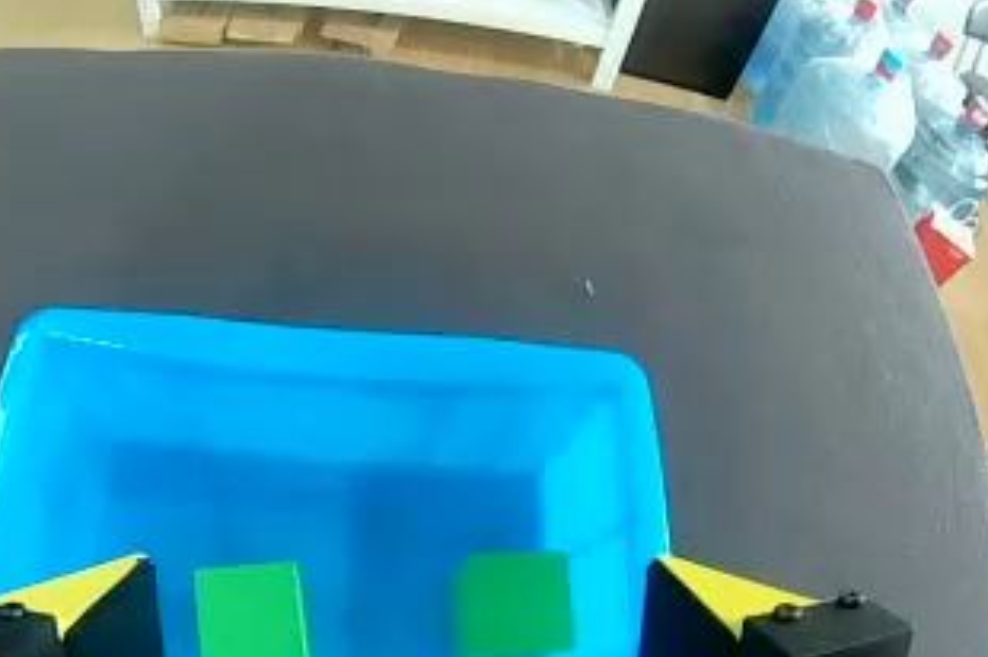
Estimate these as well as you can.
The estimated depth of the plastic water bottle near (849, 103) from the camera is 105.4 cm.
